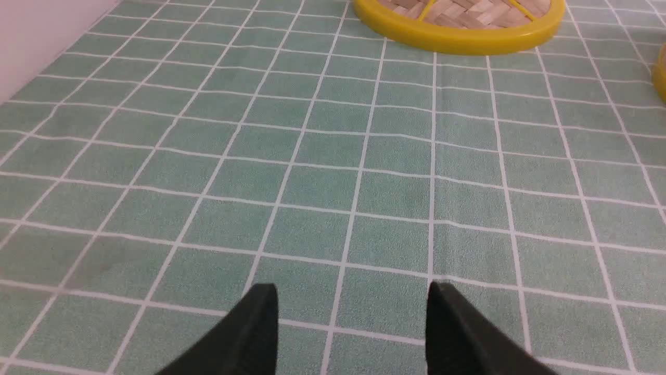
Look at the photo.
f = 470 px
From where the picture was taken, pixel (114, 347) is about 23 cm away.
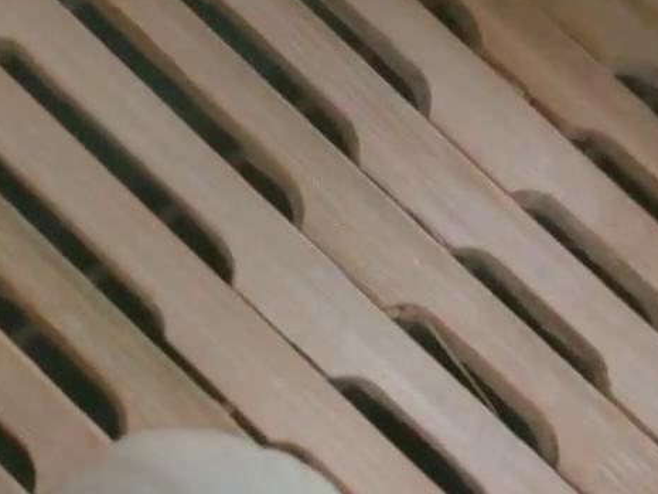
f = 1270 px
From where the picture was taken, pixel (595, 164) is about 22 cm away.
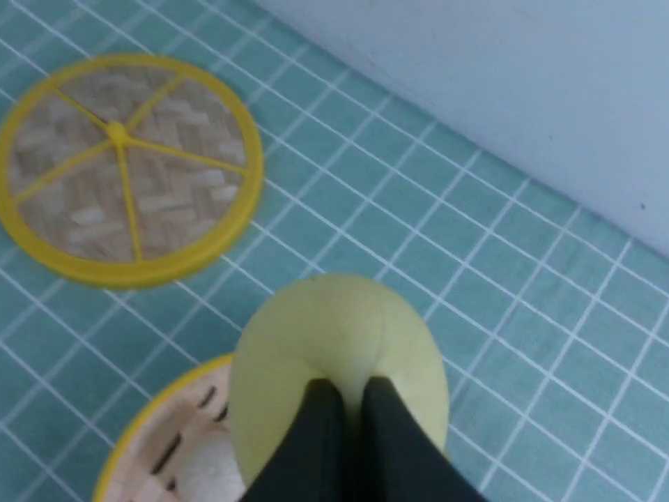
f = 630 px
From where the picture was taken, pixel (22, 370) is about 47 cm away.
